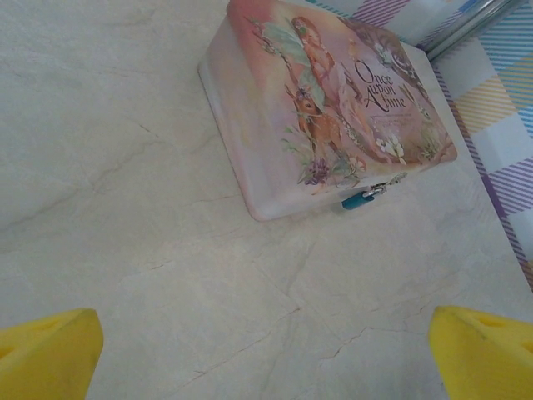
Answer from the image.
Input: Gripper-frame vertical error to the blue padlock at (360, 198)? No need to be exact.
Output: Down 71 mm
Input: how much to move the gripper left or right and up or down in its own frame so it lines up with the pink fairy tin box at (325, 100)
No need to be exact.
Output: Right 52 mm, up 29 mm
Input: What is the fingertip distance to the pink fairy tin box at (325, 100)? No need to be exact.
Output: 219 mm
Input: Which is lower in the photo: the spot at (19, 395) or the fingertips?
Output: The spot at (19, 395)
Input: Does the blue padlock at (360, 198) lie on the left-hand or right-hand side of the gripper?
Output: Right
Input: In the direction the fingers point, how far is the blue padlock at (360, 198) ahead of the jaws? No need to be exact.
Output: 231 mm
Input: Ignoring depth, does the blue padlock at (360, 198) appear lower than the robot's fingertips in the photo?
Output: No
